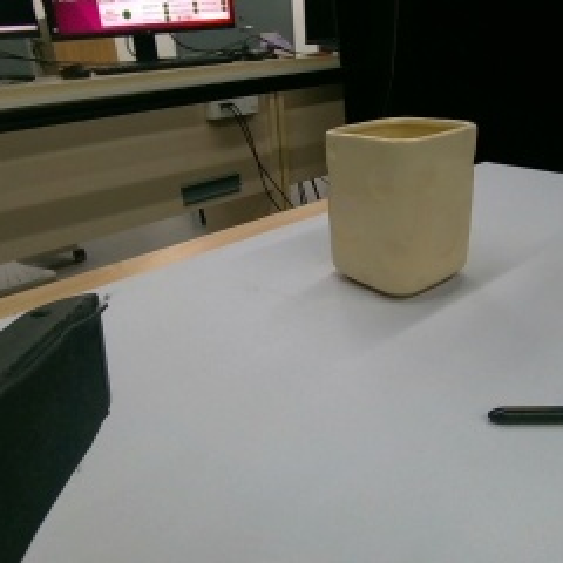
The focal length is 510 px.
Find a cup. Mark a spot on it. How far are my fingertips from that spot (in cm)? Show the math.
Where the fingertips would meet: pixel (338, 310), depth ≈ 11.2 cm
Cup: pixel (399, 158), depth ≈ 30.6 cm
Forward = object depth - fingertip depth = 30.6 - 11.2 = 19.4 cm
Right of the fingertips ≈ 5.6 cm
Down from the fingertips ≈ -8.0 cm
Straight-line distance = sqrt(forward^2 + right^2 + down^2) = sqrt(19.4^2 + 5.6^2 + (-8.0)^2) = 21.7 cm
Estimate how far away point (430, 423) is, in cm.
23.8
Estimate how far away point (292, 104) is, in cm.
167.3
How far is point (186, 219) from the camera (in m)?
2.512
